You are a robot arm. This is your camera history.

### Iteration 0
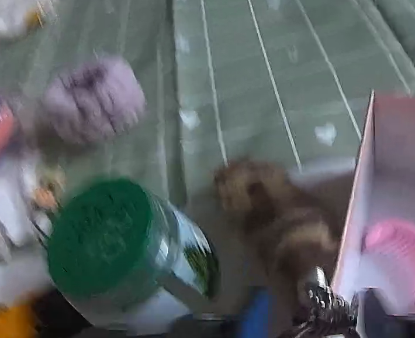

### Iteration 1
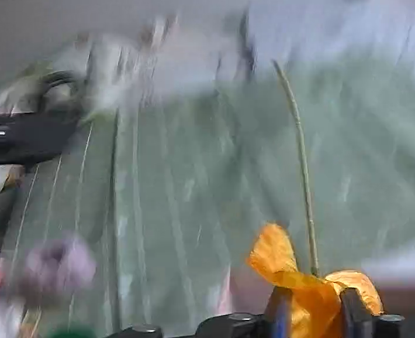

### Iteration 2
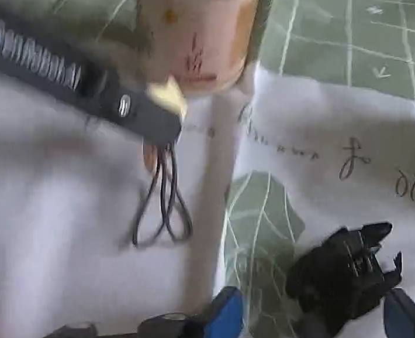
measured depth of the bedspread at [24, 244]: 199 millimeters
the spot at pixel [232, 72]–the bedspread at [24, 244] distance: 160 millimeters
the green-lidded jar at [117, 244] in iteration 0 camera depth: 191 millimeters
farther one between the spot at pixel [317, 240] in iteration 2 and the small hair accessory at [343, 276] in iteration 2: the spot at pixel [317, 240] in iteration 2
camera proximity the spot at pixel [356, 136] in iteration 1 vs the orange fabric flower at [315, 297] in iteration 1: the orange fabric flower at [315, 297] in iteration 1
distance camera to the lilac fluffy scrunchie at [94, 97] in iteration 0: 315 millimeters
